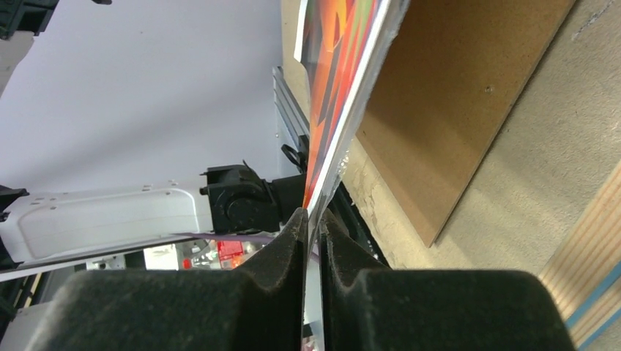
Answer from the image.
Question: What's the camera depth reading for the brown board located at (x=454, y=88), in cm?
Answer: 16.6 cm

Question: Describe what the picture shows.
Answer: A black gripper holds a thin, colorful panel with a pale edge near a flat brown board on a speckled grey-beige surface, with white objects and a dark device off to the left.

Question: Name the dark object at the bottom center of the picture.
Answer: Black gripper fingers

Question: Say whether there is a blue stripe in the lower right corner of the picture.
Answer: Yes, there is a blue stripe in the lower right corner.

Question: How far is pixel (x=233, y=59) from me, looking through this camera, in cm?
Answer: 57.2 cm

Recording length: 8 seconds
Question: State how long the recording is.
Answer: The recording is 8 seconds long.

